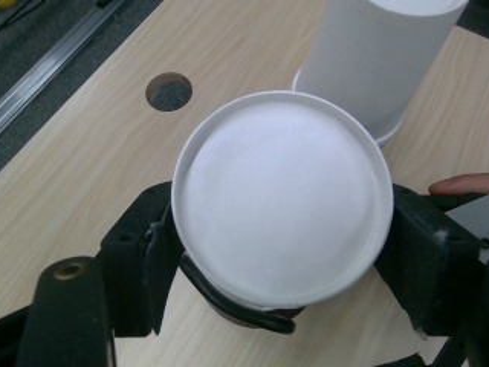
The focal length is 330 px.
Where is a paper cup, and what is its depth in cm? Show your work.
Position in the image: (278, 196)
Edges: (180, 233), (385, 164)
Apparent size = sqrt((385 - 180)**2 + (233 - 164)**2) = 216 px
Real size ~ 5.5 cm
Distance = focal length * real size / apparent size = 330 * 5.5 / 216 = 8.4 cm
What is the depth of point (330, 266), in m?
0.08
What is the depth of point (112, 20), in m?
1.24
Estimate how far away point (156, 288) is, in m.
0.08
